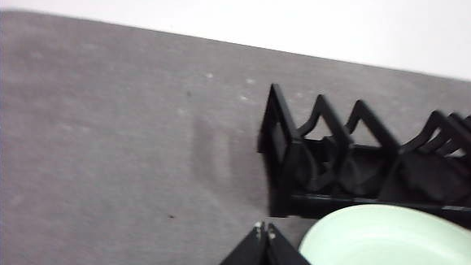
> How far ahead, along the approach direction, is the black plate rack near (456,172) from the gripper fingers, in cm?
25.3
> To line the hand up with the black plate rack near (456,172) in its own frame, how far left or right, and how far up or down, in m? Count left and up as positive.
[-0.198, -0.075]
